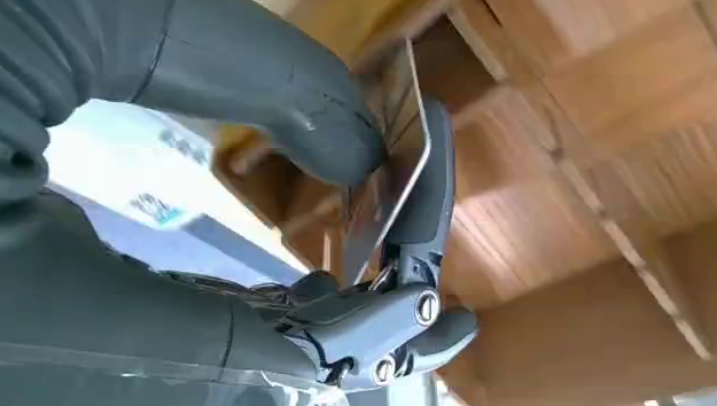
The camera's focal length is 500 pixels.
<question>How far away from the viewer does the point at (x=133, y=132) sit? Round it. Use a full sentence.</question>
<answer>In camera coordinates, the point at (x=133, y=132) has a depth of 21 cm.</answer>
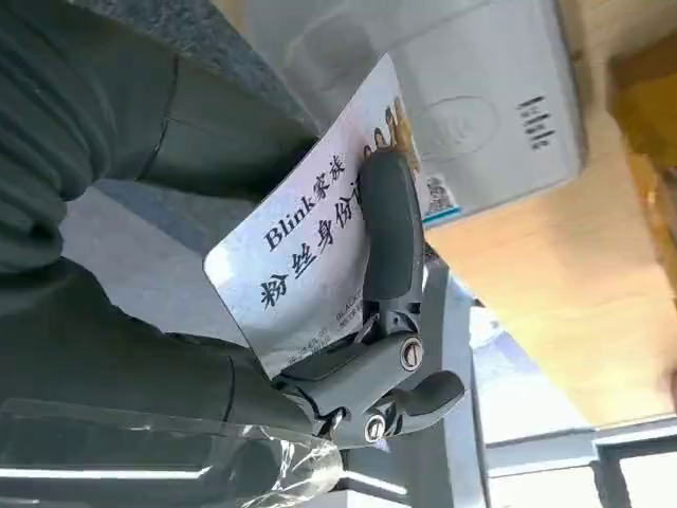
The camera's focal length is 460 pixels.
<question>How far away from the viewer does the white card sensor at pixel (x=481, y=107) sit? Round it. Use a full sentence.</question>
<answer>In camera coordinates, the white card sensor at pixel (x=481, y=107) has a depth of 15 cm.</answer>
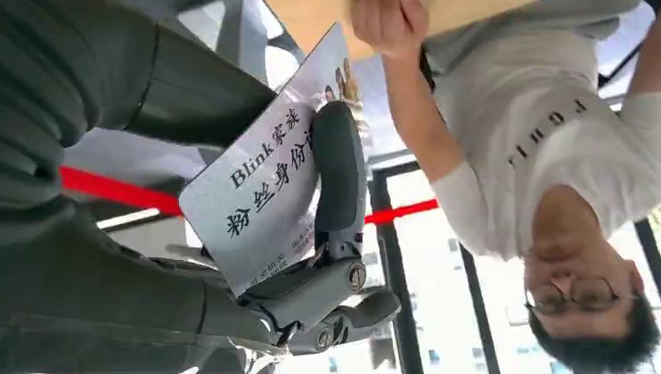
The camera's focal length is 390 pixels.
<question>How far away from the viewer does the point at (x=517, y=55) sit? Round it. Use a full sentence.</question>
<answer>In camera coordinates, the point at (x=517, y=55) has a depth of 82 cm.</answer>
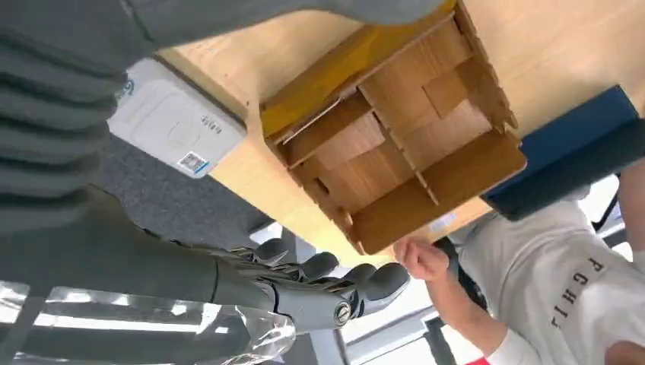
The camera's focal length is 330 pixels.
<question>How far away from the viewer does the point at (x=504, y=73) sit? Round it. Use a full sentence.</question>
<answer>In camera coordinates, the point at (x=504, y=73) has a depth of 40 cm.</answer>
